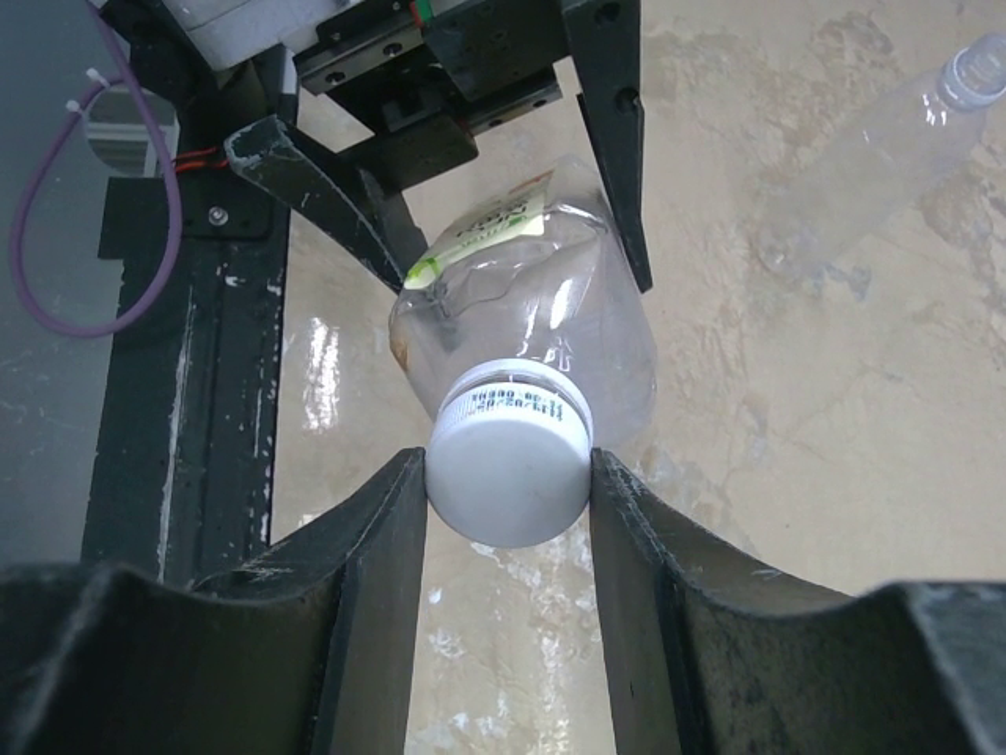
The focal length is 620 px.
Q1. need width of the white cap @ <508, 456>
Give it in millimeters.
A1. 36 millimetres

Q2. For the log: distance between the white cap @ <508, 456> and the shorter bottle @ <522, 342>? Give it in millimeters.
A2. 48 millimetres

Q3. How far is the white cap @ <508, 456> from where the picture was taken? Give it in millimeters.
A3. 135 millimetres

